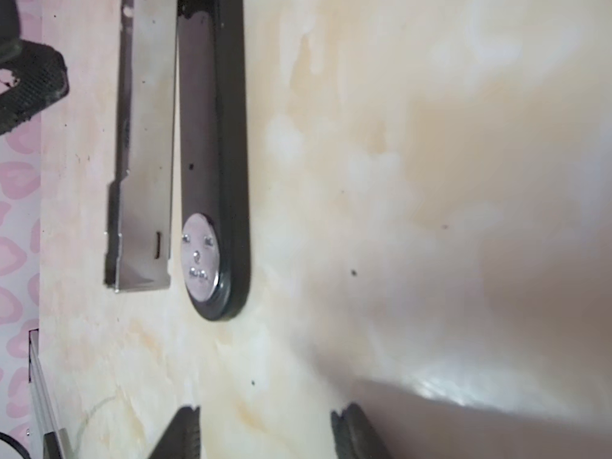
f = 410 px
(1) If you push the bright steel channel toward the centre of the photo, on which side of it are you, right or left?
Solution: left
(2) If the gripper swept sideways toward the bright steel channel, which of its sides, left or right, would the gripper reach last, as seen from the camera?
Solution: left
